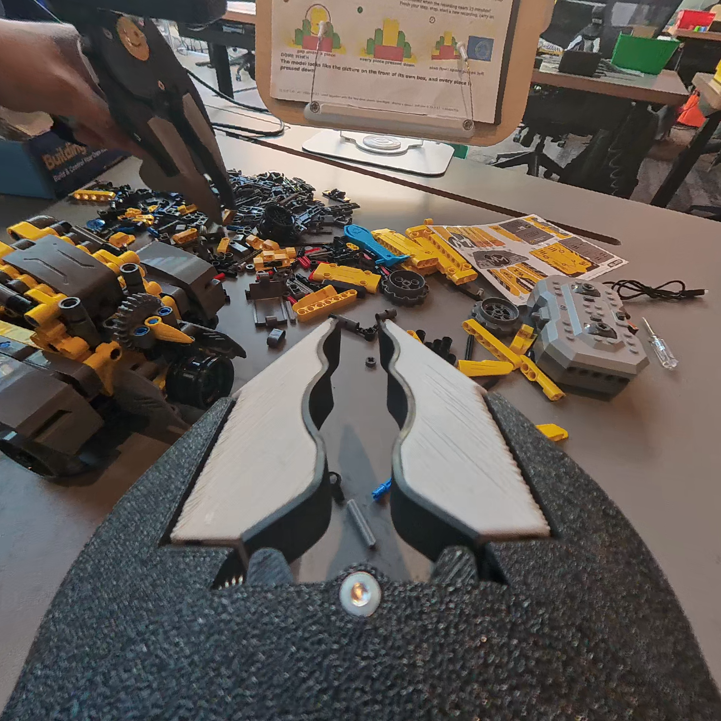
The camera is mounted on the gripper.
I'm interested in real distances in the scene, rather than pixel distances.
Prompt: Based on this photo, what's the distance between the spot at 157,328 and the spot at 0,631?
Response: ~130 mm

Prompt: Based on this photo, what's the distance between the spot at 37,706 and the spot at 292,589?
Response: ~32 mm

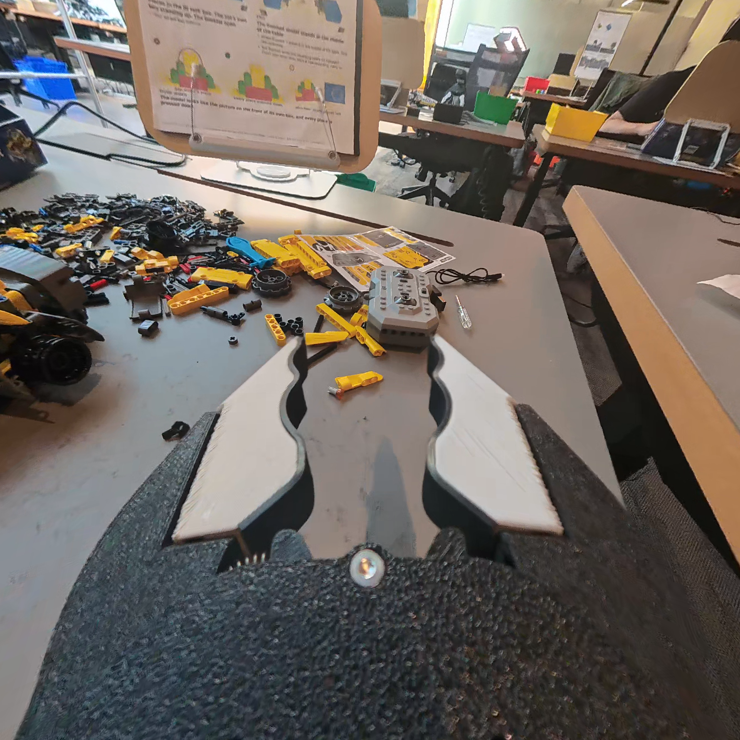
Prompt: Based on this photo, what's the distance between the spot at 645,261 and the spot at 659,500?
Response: ~1086 mm

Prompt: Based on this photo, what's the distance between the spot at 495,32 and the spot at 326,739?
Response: ~5680 mm

